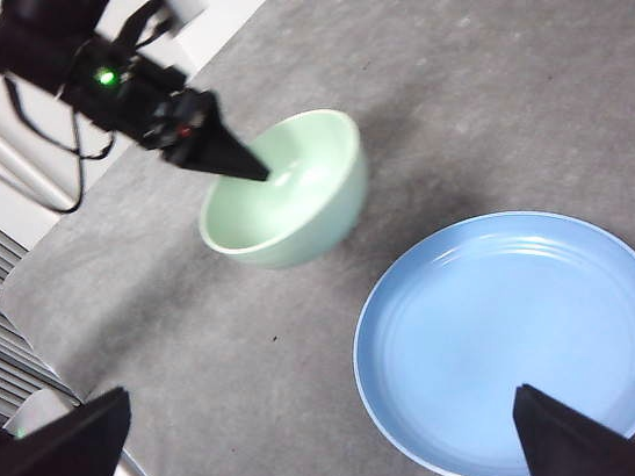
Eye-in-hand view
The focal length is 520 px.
Which one is less far from the gripper tips: the plate seen at column 517, row 341 or the bowl seen at column 283, row 192?

the plate

